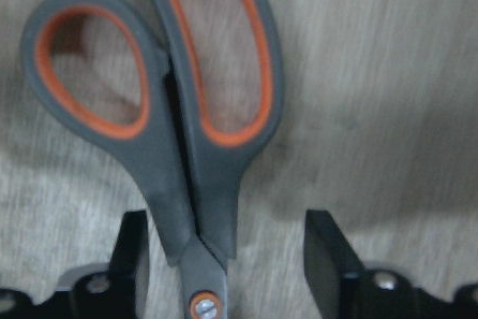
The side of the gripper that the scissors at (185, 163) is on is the left.
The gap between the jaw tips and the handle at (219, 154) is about 2.6 centimetres.
